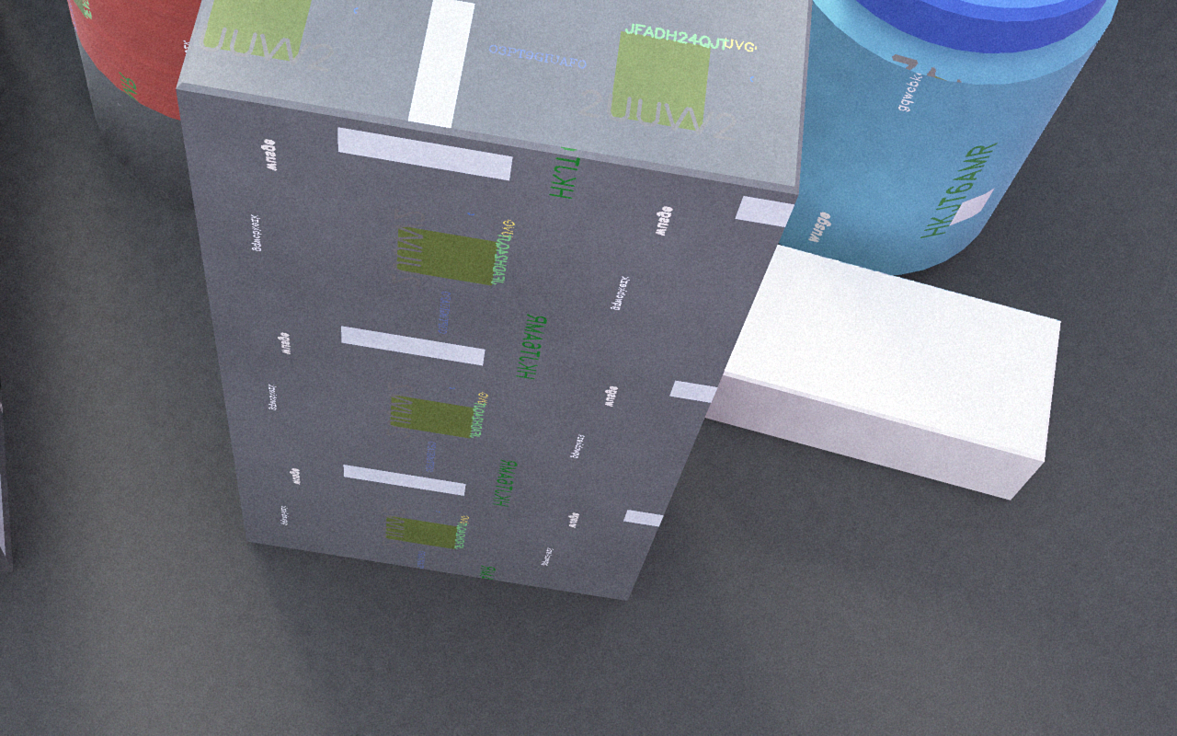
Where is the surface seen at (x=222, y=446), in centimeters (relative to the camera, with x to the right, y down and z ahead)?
(-8.9, 1.9, 41.1)

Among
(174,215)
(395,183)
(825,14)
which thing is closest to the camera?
(395,183)

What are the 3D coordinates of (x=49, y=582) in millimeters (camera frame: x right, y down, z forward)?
(-125, 50, 390)

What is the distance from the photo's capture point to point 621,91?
251mm

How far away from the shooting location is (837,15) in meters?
0.378

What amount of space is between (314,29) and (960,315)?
223mm

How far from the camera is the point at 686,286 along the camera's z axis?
274mm

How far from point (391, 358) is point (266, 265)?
0.034 metres

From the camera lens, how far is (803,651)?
40.4 cm

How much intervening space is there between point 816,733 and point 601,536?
74mm

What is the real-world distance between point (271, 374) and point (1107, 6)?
210mm

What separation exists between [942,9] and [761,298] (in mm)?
90

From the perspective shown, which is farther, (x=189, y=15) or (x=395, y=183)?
(x=189, y=15)

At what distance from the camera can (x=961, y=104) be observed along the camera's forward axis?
38.2 cm

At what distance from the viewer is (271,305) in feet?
0.972

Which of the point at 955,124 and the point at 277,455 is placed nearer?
the point at 277,455

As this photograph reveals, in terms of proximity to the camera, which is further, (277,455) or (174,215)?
(174,215)

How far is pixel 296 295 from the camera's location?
29.2 centimetres

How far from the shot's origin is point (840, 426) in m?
0.417

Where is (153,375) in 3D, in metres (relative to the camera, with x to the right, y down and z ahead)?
(-0.108, 0.002, 0.417)

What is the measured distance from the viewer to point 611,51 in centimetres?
25.5

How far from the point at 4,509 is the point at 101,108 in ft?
0.352

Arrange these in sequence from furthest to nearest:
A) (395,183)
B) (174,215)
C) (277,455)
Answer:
1. (174,215)
2. (277,455)
3. (395,183)
